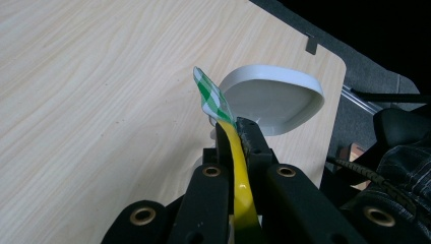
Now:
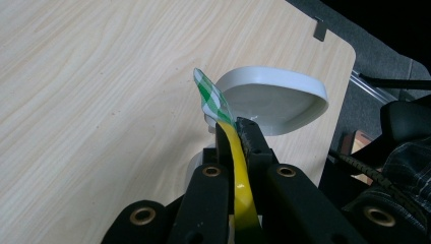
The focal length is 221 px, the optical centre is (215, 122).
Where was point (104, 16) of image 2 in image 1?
[109, 32]
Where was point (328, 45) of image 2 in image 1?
[320, 58]
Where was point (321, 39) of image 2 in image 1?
[313, 52]
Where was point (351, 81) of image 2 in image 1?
[343, 96]
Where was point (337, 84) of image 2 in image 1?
[331, 94]
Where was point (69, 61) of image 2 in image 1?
[76, 73]
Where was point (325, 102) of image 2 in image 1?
[321, 97]
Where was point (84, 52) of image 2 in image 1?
[90, 64]
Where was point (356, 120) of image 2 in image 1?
[351, 133]
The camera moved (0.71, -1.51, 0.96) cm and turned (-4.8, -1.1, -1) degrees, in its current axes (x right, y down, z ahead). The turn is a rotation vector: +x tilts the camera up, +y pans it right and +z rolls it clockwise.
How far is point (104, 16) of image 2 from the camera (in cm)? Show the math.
Match in image 1: (109, 32)
Lens distortion: small
With the camera's turn undone = (109, 32) rotated by (4.8, 1.1, 1) degrees = (112, 9)
Disparity in x = 112 − 104 = 8 px, too small to triangulate
Depth ≈ 30.1 cm
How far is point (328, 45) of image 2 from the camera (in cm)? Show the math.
Match in image 1: (320, 58)
Lens distortion: small
With the camera's turn undone = (320, 58) rotated by (4.8, 1.1, 1) degrees = (330, 39)
Disparity in y = 39 − 45 = -6 px, too small to triangulate
Depth ≈ 40.0 cm
